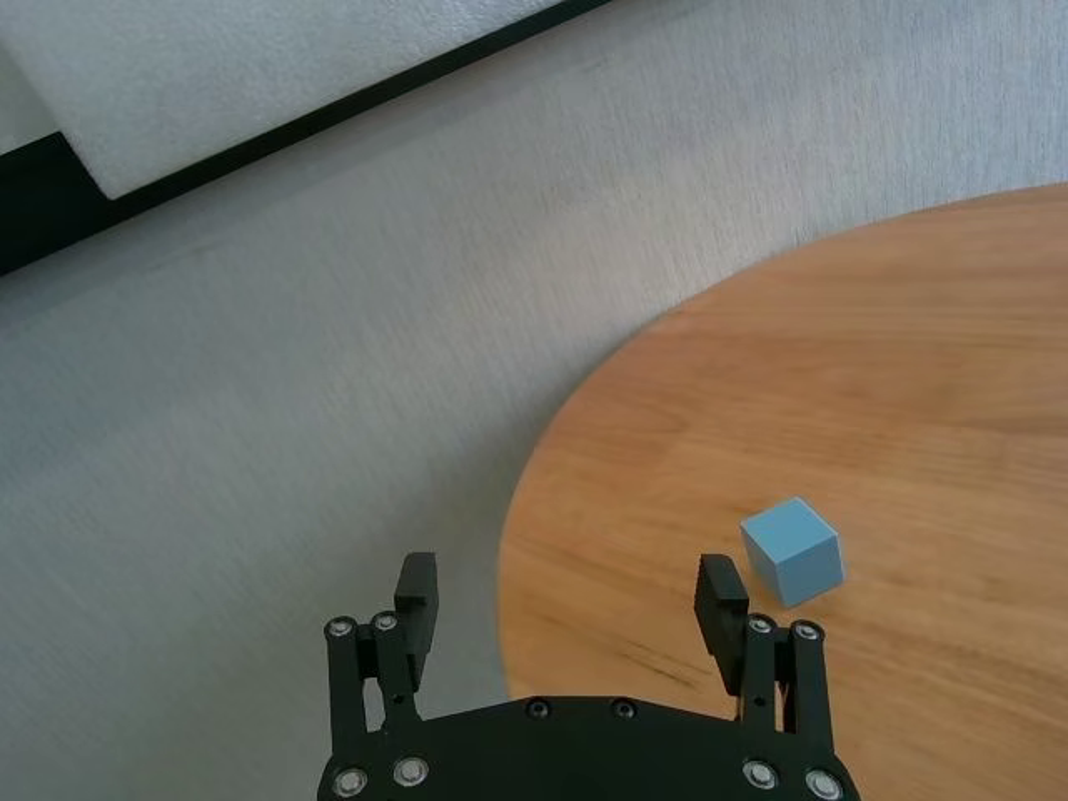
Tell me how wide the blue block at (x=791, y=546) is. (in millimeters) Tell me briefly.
Best guess: 40 mm.
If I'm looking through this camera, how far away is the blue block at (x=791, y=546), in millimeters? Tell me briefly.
I'd estimate 279 mm.
